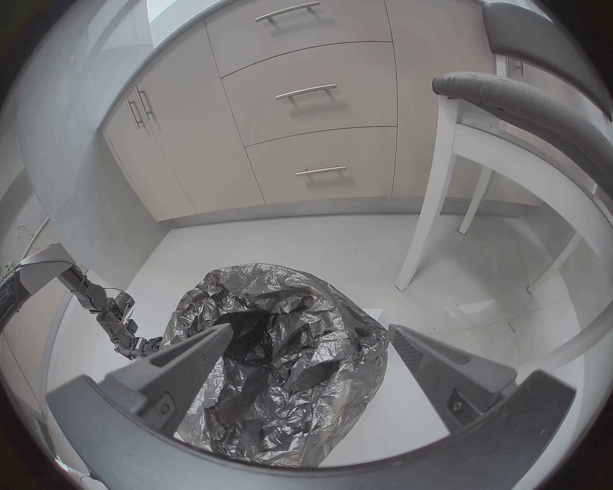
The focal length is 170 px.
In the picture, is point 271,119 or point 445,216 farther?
point 445,216

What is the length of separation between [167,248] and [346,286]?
0.970 meters

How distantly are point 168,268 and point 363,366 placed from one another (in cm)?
88.7

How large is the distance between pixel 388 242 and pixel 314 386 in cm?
49.3

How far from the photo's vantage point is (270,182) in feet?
1.784

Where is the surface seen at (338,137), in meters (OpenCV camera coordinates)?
(0.088, -0.297, 0.404)

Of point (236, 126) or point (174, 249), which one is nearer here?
point (236, 126)

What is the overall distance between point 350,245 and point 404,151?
334 millimetres

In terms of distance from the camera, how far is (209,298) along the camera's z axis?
19.9 cm

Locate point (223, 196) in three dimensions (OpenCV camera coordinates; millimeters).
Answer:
(-340, -199, 612)

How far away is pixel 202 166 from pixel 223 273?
528 millimetres

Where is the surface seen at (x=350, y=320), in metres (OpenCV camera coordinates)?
(0.045, 0.077, 0.159)

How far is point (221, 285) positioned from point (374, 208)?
1.943 ft

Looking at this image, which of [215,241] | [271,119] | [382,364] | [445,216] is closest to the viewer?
[382,364]

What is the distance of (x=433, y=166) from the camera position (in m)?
0.187

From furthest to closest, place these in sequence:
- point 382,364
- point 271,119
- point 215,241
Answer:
point 215,241, point 271,119, point 382,364

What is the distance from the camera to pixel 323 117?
370mm

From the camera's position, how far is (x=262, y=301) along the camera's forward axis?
7.90 inches

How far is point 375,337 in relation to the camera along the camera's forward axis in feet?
0.533

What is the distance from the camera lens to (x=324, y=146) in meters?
0.429

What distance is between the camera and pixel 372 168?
45.2cm

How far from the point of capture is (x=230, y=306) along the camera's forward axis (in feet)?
0.667

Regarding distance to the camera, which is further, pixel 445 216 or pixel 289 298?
pixel 445 216
